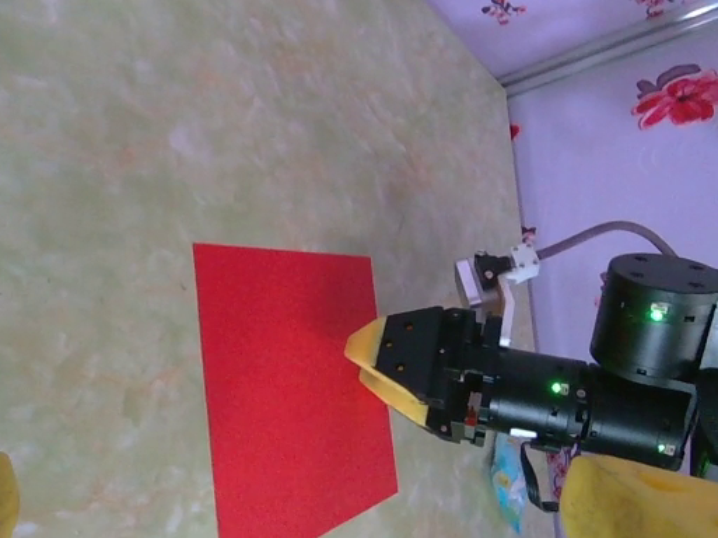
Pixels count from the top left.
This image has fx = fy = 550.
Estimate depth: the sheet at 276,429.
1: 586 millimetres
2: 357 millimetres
2
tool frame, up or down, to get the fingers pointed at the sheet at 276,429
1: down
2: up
1
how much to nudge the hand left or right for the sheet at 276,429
left by 8 millimetres
